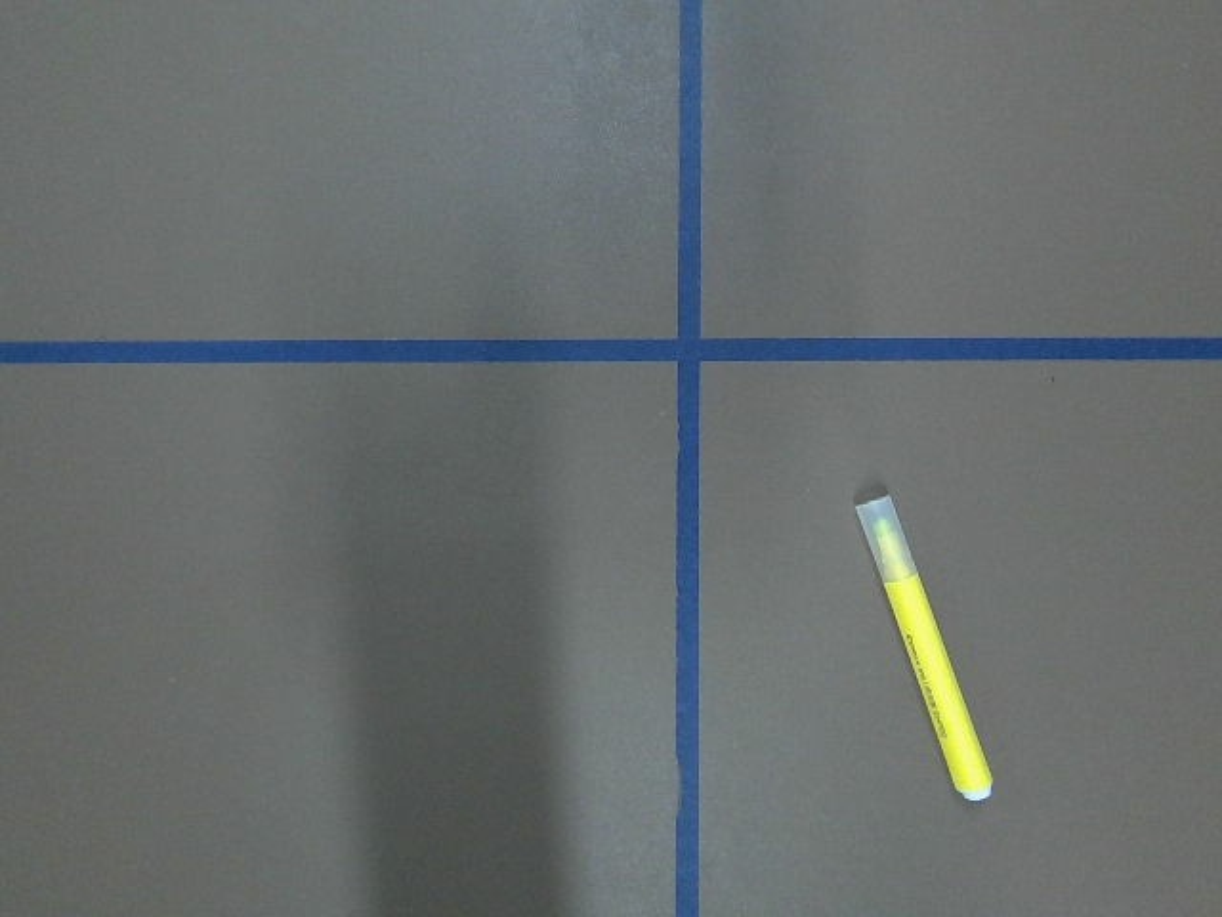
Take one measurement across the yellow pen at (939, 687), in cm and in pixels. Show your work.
Physical size ≈ 13.3 cm
Opposite edges: (873, 501), (979, 798)
Size in the image = √((979 - 873)² + (798 - 501)²) = 315 px
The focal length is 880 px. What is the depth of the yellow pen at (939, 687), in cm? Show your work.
Depth = focal length × physical size / size in the image = 880 × 13.3 / 315 = 37.2 cm
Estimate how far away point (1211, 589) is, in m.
0.38
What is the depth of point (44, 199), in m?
0.41
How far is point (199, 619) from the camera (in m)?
0.40
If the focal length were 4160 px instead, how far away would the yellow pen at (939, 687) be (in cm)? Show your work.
Depth = focal length × physical size / size in the image = 4160 × 13.3 / 315 = 175.6 cm
